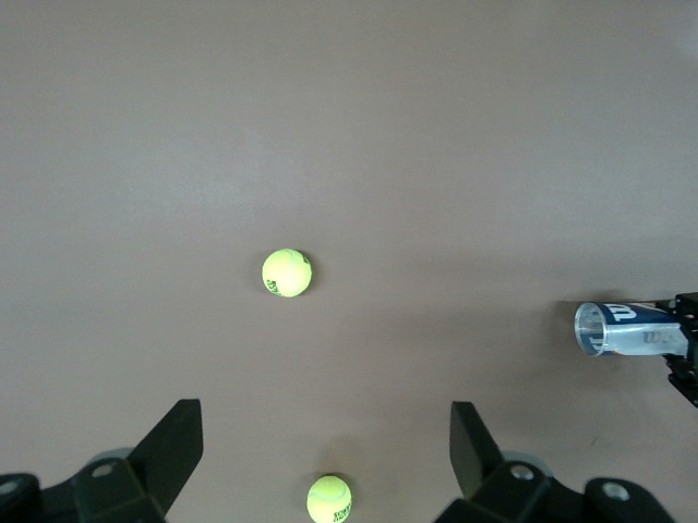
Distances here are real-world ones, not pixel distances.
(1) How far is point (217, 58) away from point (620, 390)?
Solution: approx. 782 mm
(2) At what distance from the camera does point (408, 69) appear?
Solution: approx. 598 mm
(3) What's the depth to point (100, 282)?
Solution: approx. 637 mm
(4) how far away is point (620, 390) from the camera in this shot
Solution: approx. 649 mm
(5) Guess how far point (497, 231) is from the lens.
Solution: approx. 623 mm
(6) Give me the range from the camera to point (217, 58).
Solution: approx. 599 mm
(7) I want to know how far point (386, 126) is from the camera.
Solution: approx. 608 mm
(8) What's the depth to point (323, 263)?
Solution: approx. 631 mm
